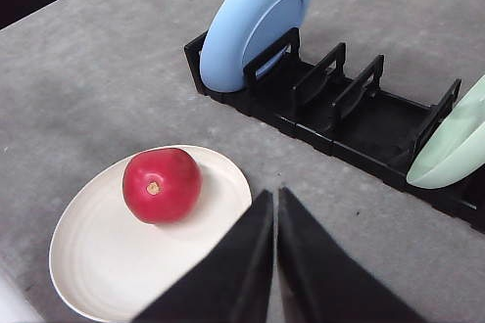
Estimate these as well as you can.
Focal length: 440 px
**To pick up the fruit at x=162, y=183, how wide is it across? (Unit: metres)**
Just about 0.075 m.

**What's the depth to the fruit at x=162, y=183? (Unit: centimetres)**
41.9 cm, roughly.

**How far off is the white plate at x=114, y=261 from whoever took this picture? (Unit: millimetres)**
Depth: 441 mm.

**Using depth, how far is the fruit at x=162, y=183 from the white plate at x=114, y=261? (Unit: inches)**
They're about 3.9 in apart.

